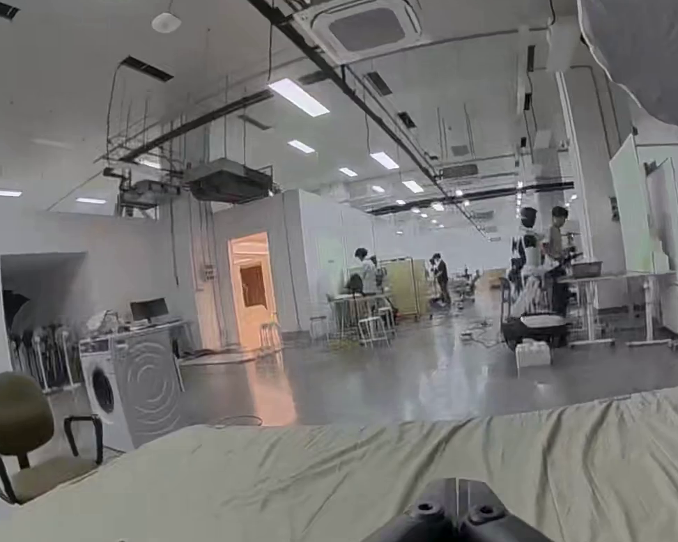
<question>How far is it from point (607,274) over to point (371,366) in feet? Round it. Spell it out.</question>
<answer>Ten feet</answer>
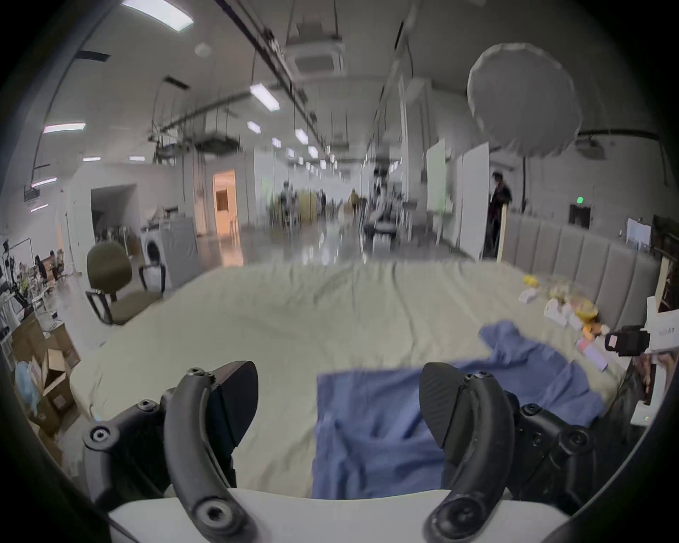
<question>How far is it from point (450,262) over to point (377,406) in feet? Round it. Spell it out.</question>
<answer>Three feet</answer>
